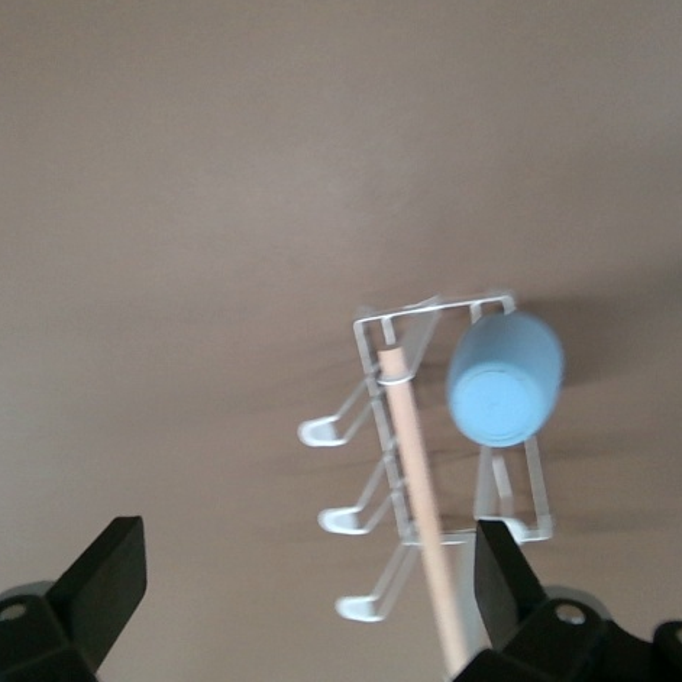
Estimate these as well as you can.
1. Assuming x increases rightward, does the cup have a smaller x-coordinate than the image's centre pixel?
no
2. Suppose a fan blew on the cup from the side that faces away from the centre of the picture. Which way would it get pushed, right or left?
left
